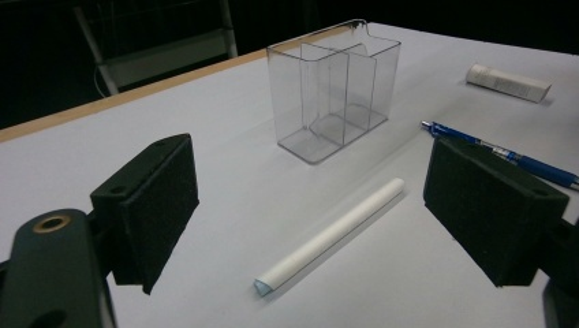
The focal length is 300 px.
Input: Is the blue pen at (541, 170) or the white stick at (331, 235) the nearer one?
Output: white stick
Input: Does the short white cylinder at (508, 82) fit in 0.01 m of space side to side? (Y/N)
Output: N
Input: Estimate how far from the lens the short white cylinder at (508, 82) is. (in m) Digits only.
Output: 0.365
